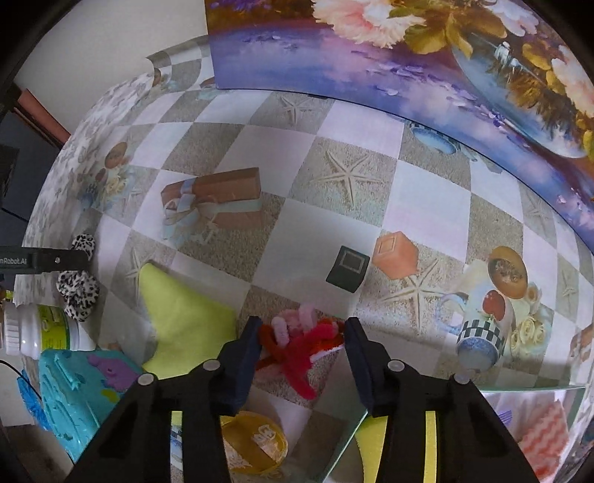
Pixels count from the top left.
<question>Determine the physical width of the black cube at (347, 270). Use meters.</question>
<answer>0.020 m.</answer>
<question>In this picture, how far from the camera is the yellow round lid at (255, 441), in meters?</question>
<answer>0.101 m.</answer>
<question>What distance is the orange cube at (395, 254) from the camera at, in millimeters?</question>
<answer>136 mm.</answer>
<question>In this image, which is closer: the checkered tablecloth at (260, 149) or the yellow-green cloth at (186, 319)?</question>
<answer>The yellow-green cloth.</answer>
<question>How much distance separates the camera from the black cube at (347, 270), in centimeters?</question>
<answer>13.7 cm.</answer>
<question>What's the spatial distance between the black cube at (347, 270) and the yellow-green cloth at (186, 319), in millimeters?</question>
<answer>110 mm.</answer>
